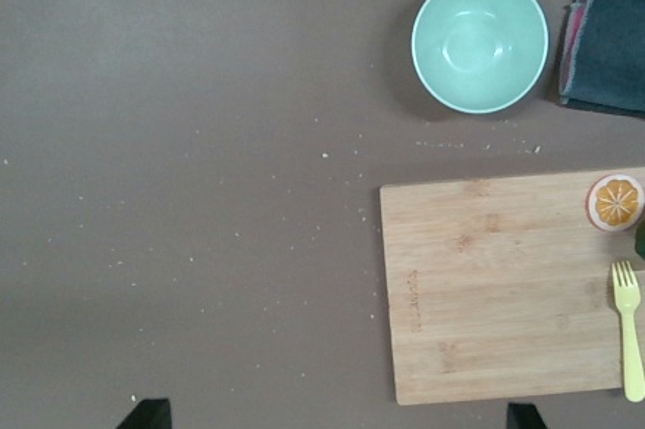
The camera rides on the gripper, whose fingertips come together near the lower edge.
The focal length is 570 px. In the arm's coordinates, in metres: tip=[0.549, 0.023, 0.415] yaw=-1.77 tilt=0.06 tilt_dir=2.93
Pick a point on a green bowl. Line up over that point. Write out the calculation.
Green bowl: pixel (481, 28)
Going straight down, the gripper lands at: (367, 198)
Offset right in the image ≈ 0.109 m
Offset up in the image ≈ 0.163 m
Image right, in the arm's axes = (cos(yaw), sin(yaw)) = (cos(-1.77), sin(-1.77)) = (-0.198, -0.980)
Image up, in the arm's axes = (-sin(yaw), cos(yaw)) = (0.980, -0.198)
Move = offset right × image right + offset up × image up = 0.109 × (-0.198, -0.980) + 0.163 × (0.980, -0.198) = (0.138, -0.139) m
New position = tip + move = (0.549, 0.023) + (0.138, -0.139) = (0.687, -0.116) m
Distance to move = √(0.138² + (-0.139)²) = 0.196 m
Lined up before the move (within 0.02 m)? 0.196 ≥ 0.02, so no
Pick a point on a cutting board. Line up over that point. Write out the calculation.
Cutting board: pixel (503, 311)
Going straight down, the gripper lands at: (367, 198)
Offset right in the image ≈ 0.139 m
Offset up in the image ≈ -0.117 m
Image right, in the arm's axes = (cos(yaw), sin(yaw)) = (cos(-1.77), sin(-1.77)) = (-0.198, -0.980)
Image up, in the arm's axes = (-sin(yaw), cos(yaw)) = (0.980, -0.198)
Move = offset right × image right + offset up × image up = 0.139 × (-0.198, -0.980) + (-0.117) × (0.980, -0.198) = (-0.142, -0.113) m
New position = tip + move = (0.549, 0.023) + (-0.142, -0.113) = (0.407, -0.090) m
Distance to move = √((-0.142)² + (-0.113)²) = 0.181 m
Lined up before the move (within 0.02 m)? 0.181 ≥ 0.02, so no
